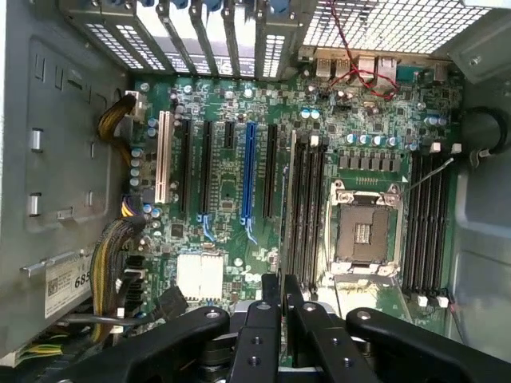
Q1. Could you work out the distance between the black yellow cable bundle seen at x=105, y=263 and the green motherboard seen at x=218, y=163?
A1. 13.6cm

